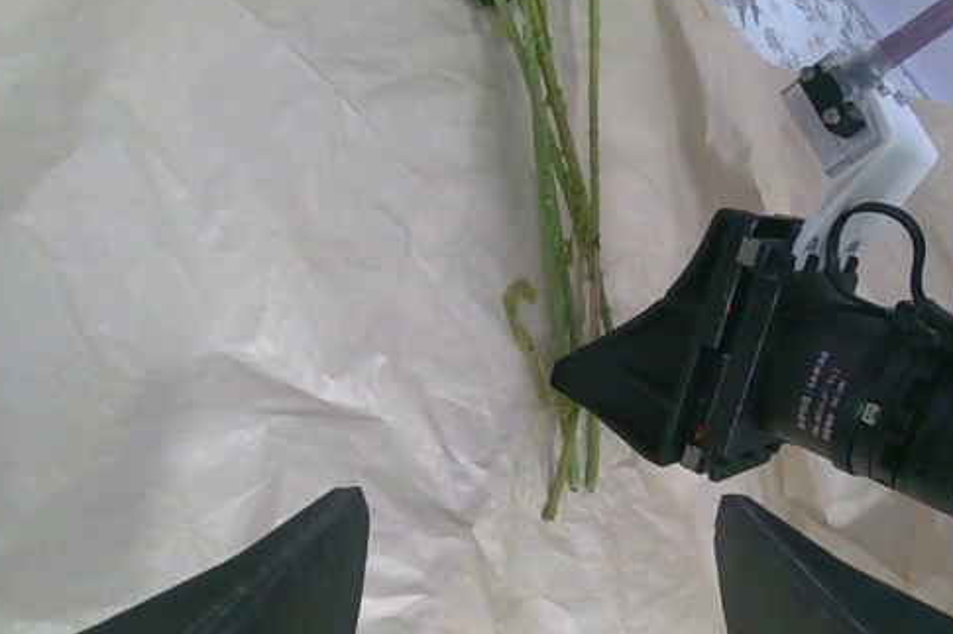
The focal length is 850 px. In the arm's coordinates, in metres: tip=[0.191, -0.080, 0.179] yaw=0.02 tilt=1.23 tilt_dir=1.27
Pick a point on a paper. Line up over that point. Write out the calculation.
Paper: at (128, 207)
Going straight down, the gripper lands at: (207, 554)
Gap right in the picture ≈ -0.036 m
Gap up in the picture ≈ 0.110 m
Picture right, in the arm's axes = (cos(yaw), sin(yaw)) = (cos(0.02), sin(0.02)) = (1.000, 0.020)
Picture up, in the arm's axes = (-sin(yaw), cos(yaw)) = (-0.020, 1.000)
Move = gap right · picture right + gap up · picture up = -0.036 · (1.000, 0.020) + 0.110 · (-0.020, 1.000) = (-0.038, 0.109) m
Target = tip + move = (0.191, -0.080) + (-0.038, 0.109) = (0.153, 0.029) m
Length of the move = √((-0.038)² + 0.109²) = 0.115 m
Already lined up (within 0.02 m)? 0.115 ≥ 0.02, so no
